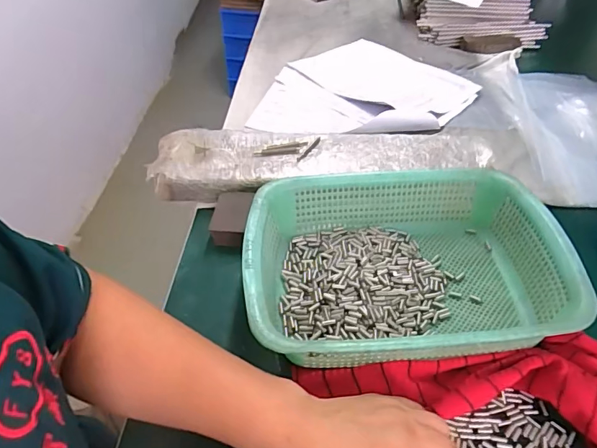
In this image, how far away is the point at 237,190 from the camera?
55.3 centimetres

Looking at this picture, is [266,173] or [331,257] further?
[266,173]

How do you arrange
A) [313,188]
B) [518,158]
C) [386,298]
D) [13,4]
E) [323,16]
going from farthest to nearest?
[13,4], [323,16], [518,158], [313,188], [386,298]

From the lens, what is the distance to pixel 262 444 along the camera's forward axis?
304 millimetres

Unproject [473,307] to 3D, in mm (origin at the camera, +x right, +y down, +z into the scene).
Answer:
(179, 85, 449)

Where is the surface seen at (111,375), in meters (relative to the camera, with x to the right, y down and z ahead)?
(-0.135, 0.110, 0.337)

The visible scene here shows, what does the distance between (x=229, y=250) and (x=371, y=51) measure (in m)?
0.579

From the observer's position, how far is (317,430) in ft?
0.990

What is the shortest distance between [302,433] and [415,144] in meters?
0.431

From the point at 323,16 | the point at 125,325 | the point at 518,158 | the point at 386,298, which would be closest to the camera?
the point at 125,325

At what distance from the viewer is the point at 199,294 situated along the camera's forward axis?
0.469m

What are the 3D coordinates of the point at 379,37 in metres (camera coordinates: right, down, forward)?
(0.175, -0.400, 0.956)

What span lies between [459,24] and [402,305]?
76.0 centimetres

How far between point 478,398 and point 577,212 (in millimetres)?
336

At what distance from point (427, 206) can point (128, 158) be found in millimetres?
1715

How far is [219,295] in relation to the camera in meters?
0.465

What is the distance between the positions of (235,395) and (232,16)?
1873mm

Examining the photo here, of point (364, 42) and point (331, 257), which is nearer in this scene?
point (331, 257)

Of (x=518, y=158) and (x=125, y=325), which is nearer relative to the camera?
(x=125, y=325)

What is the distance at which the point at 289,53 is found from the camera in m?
0.875

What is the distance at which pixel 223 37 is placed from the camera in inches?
77.89

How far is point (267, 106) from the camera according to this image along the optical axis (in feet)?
2.435

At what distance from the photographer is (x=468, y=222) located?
20.62 inches
